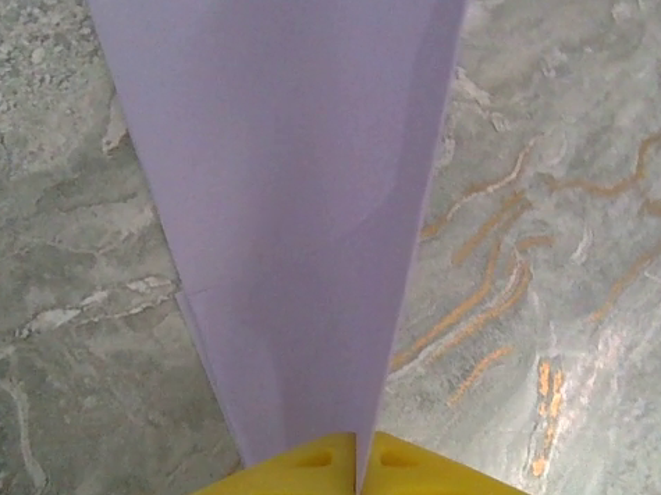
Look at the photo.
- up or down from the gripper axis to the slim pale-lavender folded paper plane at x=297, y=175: up
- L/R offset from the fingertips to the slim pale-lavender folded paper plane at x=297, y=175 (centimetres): left: 1
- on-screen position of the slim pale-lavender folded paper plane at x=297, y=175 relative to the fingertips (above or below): above
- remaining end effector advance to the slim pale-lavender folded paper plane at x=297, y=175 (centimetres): 4
